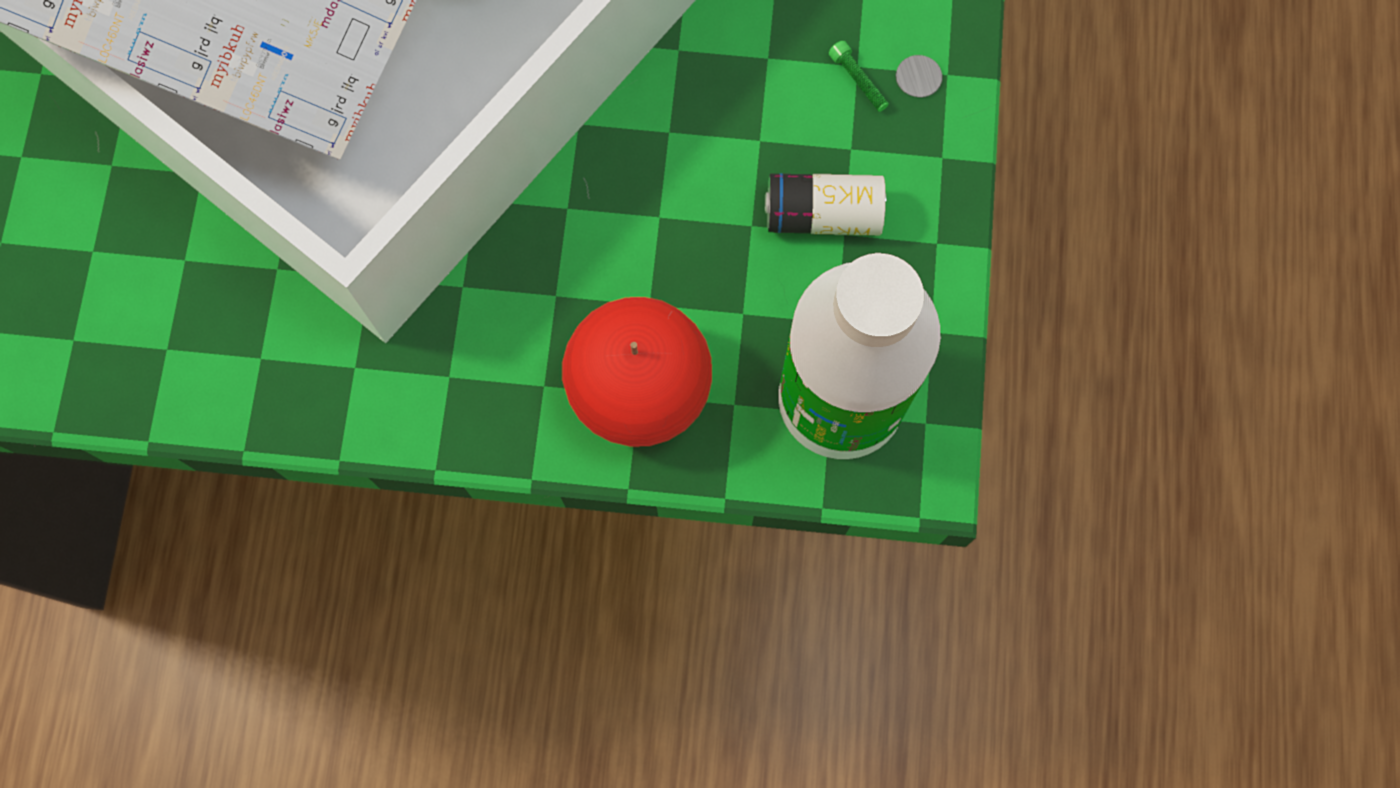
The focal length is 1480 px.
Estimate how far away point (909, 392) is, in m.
0.55
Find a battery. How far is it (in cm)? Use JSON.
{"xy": [825, 204], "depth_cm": 63.8}
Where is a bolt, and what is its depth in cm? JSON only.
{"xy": [857, 74], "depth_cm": 67.4}
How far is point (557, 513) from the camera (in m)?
1.42
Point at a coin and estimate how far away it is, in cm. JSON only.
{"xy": [918, 76], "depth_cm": 67.9}
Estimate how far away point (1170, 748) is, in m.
1.36
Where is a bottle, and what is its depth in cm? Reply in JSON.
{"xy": [857, 356], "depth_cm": 52.5}
